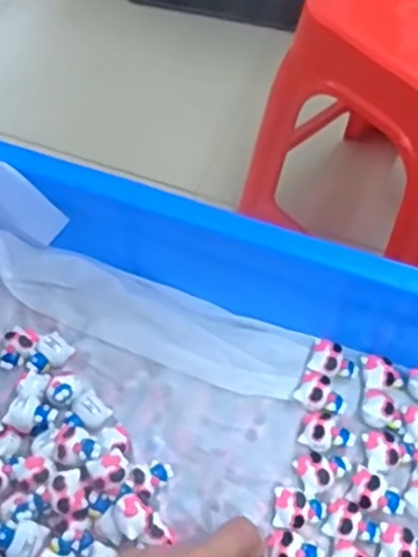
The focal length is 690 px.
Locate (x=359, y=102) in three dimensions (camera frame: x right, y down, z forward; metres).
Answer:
(0.175, -0.206, 0.816)

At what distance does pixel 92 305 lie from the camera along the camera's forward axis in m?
0.534

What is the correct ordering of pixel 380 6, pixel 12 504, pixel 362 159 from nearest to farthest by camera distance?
1. pixel 12 504
2. pixel 380 6
3. pixel 362 159

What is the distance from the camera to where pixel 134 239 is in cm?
51.7

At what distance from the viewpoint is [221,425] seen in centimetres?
48.7

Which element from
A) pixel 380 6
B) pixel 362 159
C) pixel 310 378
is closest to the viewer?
pixel 310 378

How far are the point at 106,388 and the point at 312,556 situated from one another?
0.181 m

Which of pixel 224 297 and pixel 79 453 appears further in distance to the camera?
pixel 224 297

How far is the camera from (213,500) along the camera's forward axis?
0.463 metres

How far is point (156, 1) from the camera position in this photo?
149.5 centimetres

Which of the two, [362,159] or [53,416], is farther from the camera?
[362,159]

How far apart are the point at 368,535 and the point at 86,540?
179 millimetres

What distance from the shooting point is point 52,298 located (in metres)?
0.530

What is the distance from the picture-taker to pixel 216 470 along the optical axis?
473 mm

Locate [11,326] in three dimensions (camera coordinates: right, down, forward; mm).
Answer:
(-153, 37, 527)

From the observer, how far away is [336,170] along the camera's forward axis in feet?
4.017

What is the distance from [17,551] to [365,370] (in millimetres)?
260

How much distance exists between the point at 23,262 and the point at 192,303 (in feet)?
0.436

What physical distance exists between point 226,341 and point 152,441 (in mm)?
89

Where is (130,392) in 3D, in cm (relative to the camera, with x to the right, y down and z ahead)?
(-5.8, 8.4, 50.6)

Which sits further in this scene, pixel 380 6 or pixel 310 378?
pixel 380 6

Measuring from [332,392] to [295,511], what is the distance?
8.7 centimetres

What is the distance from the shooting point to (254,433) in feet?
1.593
